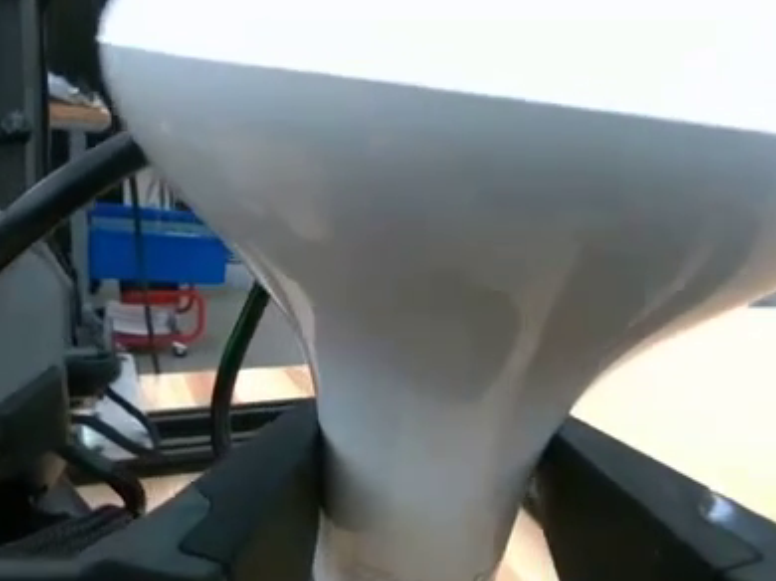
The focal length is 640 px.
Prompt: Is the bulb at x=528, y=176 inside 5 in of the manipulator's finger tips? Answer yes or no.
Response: yes

